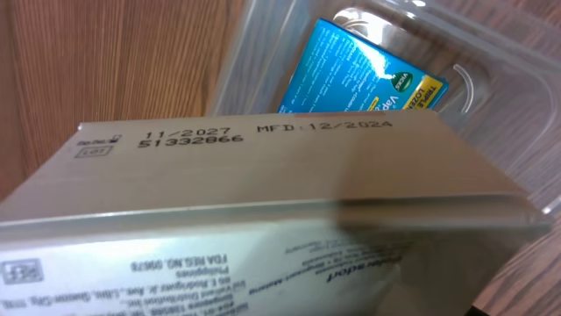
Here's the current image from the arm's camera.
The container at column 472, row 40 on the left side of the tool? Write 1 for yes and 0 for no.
0

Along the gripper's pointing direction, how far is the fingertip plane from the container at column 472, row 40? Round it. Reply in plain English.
The remaining forward travel before the fingers are even with the container at column 472, row 40 is 4 in.

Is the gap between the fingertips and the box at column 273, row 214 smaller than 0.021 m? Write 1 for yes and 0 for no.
0

